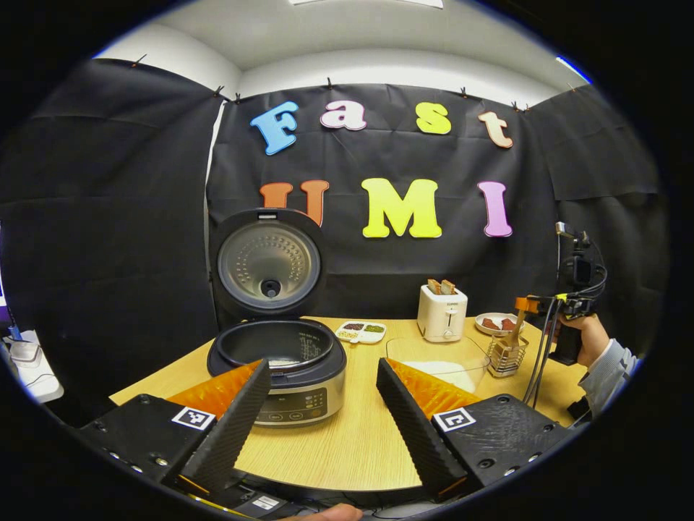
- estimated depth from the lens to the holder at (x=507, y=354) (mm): 375
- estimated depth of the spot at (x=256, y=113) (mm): 906
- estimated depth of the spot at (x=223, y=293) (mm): 399
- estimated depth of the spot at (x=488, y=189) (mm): 841
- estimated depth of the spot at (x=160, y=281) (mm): 720
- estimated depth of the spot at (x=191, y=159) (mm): 795
